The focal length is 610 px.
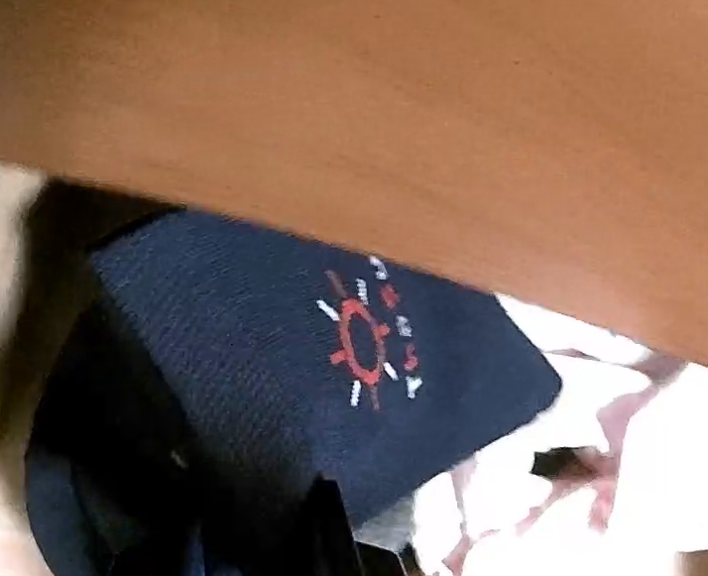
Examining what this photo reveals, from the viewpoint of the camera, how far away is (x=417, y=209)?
10.0 centimetres

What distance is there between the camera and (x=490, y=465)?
0.182 meters

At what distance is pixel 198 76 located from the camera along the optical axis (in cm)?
7.6

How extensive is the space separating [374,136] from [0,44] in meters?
0.054

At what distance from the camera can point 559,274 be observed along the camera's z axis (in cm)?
11.5

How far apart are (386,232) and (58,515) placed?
9.0 centimetres

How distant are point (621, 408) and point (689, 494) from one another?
6.0cm

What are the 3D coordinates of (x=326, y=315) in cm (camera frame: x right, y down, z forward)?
(-0.6, 0.6, 12.6)

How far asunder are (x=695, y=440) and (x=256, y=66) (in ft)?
0.661

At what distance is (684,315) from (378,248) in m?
0.074

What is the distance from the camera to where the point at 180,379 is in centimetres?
10.4

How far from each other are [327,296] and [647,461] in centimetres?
14.2

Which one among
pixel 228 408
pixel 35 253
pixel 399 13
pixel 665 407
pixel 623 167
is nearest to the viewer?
pixel 399 13

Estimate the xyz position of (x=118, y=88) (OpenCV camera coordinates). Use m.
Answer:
(-0.032, -0.028, 0.077)

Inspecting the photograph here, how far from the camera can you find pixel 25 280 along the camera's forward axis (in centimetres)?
14.3

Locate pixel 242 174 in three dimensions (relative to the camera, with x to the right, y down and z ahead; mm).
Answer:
(-17, -18, 94)

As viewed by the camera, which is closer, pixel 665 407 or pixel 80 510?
pixel 80 510

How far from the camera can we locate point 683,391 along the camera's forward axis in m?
0.188

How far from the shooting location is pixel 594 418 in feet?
0.656

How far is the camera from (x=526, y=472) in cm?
19.3

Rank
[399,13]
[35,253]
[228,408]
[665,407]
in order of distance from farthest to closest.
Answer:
[665,407], [35,253], [228,408], [399,13]

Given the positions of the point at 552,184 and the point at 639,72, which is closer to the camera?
the point at 639,72

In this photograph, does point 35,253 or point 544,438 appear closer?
point 35,253
